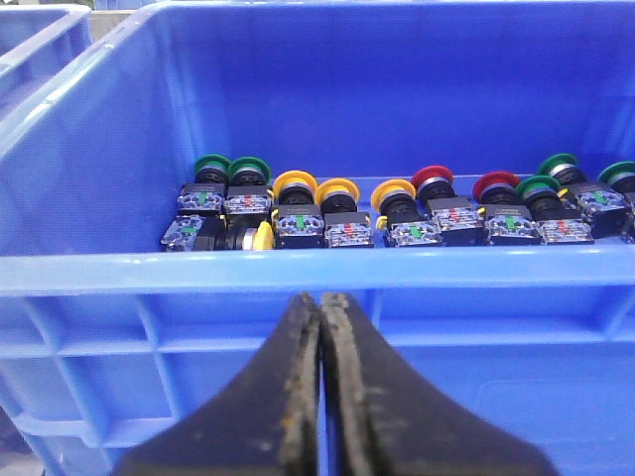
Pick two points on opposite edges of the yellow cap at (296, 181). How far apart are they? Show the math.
Physical span ~ 3.5 cm
Endpoints: (273, 185), (314, 179)
Span in the image = sqrt((314 - 273)**2 + (185 - 179)**2) = 41 px
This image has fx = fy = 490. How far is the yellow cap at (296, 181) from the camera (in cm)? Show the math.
Depth = focal length * physical span / span in the image = 490 * 3.5 / 41 = 41.8 cm
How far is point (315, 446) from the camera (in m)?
0.089
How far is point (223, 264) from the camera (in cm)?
13.0
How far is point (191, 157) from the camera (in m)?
0.430
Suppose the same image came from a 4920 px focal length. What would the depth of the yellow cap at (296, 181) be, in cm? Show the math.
Depth = focal length * physical span / span in the image = 4920 * 3.5 / 41 = 420.0 cm
